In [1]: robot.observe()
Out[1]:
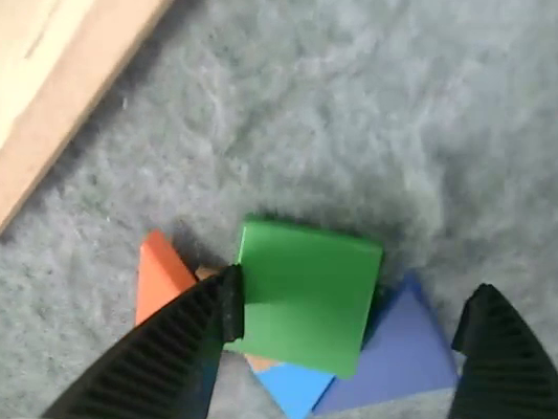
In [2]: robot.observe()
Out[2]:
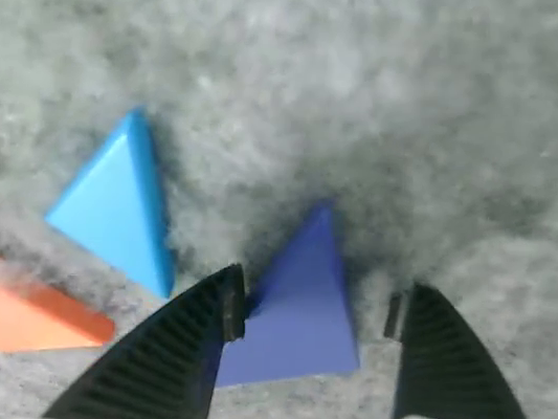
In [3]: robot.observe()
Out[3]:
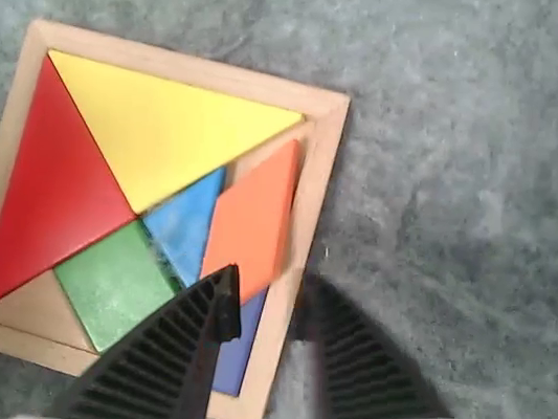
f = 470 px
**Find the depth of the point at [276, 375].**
17.4 centimetres

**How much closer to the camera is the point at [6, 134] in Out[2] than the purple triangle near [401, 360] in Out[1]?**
3.0 centimetres

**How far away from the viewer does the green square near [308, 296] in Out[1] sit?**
12.3 centimetres

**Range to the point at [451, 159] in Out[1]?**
10.6 centimetres

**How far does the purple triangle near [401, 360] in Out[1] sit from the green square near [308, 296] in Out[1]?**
3.5 centimetres

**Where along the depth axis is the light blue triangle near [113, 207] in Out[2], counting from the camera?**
10.2 centimetres

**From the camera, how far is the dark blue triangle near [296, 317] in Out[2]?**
11.7 centimetres

